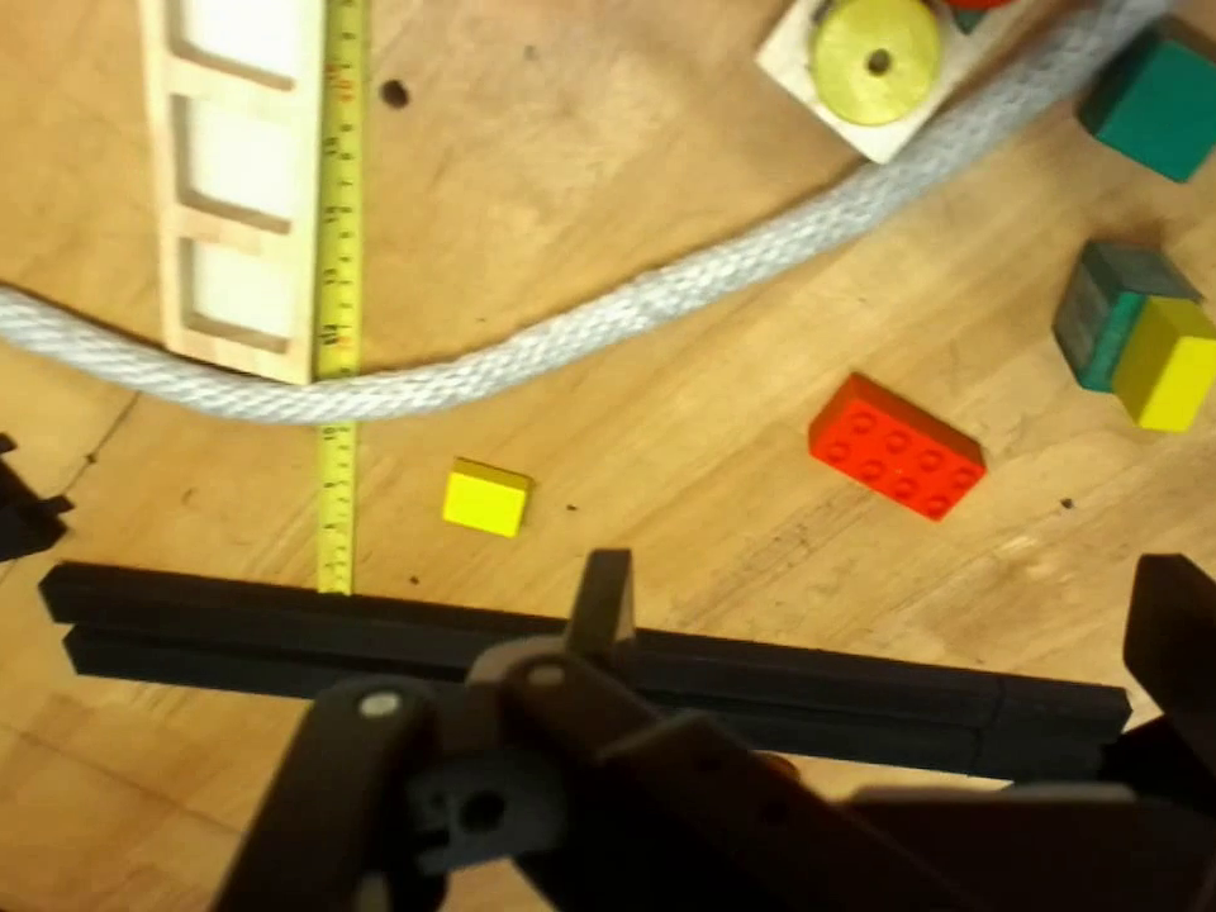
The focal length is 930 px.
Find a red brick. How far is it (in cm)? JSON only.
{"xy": [897, 446], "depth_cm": 35.6}
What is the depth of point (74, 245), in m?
0.345
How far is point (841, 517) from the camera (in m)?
0.406
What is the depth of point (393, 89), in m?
0.306
